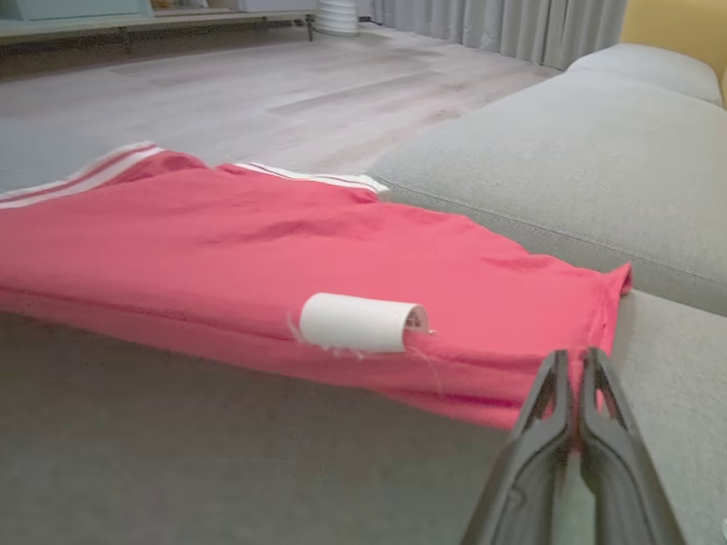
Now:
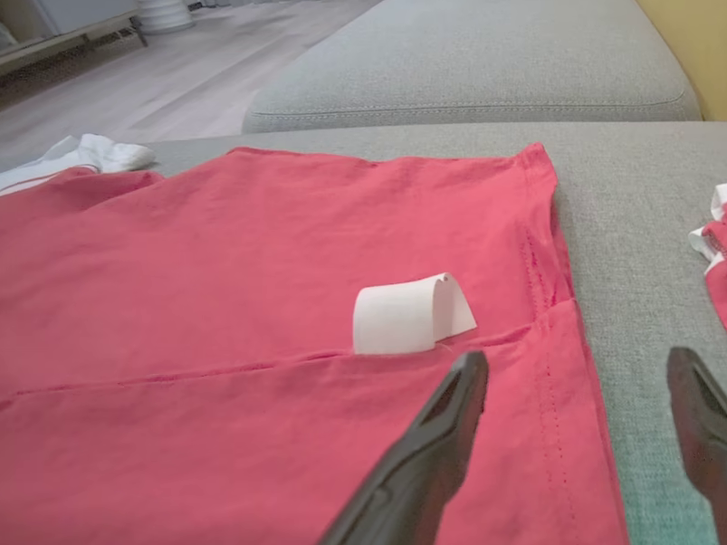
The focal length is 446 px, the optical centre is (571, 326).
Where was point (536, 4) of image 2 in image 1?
[654, 143]
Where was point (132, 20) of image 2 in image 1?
[308, 16]
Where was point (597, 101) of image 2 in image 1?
[680, 267]
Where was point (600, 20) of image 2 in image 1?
[707, 178]
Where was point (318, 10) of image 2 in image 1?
[465, 56]
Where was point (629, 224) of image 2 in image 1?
[670, 478]
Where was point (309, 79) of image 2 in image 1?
[433, 161]
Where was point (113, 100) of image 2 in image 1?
[264, 80]
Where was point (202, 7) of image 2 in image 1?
[370, 22]
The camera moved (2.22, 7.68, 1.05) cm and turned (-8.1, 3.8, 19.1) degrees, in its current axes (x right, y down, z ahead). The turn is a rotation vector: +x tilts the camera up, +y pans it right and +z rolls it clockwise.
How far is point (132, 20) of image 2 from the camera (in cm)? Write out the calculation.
Match in image 1: (308, 16)
Lens distortion: too large to triangulate
Estimated depth: about 207.6 cm
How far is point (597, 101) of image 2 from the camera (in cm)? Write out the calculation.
Match in image 1: (680, 267)
Lens distortion: small
Without the rotation = (680, 267) rotated by (8.1, -3.8, -19.1) degrees = (616, 175)
Shift in y = 175 - 101 = 74 px
Pixels from centre = 175 - 326 = -151 px
Depth = (focal length * move down - pixels from centre * move ahead) / shift = (446 * 7.68 - (-151) * 1.05) / 74 = (3425.28 - (-158.55)) / 74 = 3583.83 / 74 = 48.4 cm
